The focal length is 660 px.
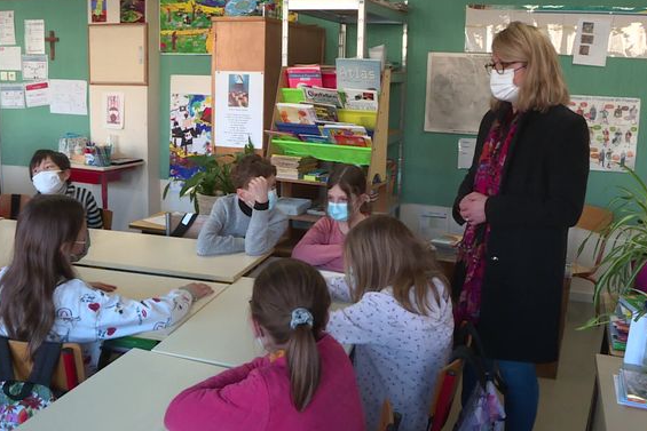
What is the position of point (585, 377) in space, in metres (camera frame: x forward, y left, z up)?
(3.36, -1.33, -0.83)

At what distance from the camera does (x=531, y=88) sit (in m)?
1.96

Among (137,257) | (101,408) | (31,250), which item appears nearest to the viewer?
(101,408)

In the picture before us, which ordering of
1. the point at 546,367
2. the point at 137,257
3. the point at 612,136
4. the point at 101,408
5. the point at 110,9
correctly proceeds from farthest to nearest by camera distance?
1. the point at 110,9
2. the point at 612,136
3. the point at 546,367
4. the point at 137,257
5. the point at 101,408

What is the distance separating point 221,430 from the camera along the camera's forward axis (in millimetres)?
1313

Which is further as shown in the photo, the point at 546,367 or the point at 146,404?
the point at 546,367

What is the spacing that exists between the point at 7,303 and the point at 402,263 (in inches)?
42.4

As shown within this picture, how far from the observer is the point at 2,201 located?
3.73 m

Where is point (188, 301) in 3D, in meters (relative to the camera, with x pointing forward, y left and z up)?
(2.14, 0.44, -0.28)

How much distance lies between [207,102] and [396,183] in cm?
157

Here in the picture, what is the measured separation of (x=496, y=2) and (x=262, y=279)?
3.28 meters

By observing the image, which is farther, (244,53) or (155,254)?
(244,53)

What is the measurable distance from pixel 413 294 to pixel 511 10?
9.56ft

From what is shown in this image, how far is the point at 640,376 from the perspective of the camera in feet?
5.33

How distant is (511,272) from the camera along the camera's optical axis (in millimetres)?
2034

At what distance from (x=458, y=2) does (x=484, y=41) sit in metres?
0.30

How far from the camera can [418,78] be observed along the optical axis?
436 cm

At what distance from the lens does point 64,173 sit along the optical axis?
3.47 m

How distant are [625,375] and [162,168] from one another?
424 centimetres

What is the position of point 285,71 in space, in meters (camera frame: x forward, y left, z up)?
(3.77, 0.21, 0.82)

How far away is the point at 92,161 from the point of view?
496 centimetres

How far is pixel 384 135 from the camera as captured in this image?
3.65 m

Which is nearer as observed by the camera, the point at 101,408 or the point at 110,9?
the point at 101,408
